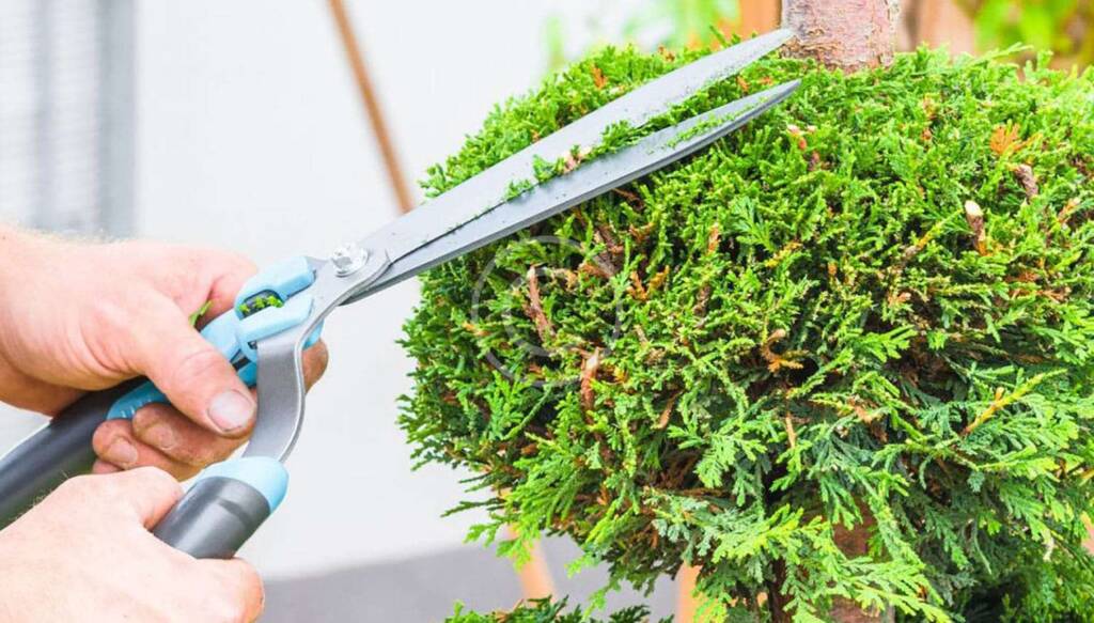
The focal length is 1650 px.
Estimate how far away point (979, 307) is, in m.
0.718
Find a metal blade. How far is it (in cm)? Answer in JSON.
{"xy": [585, 185], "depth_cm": 75.6}
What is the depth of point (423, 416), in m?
0.827
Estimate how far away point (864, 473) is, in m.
0.710
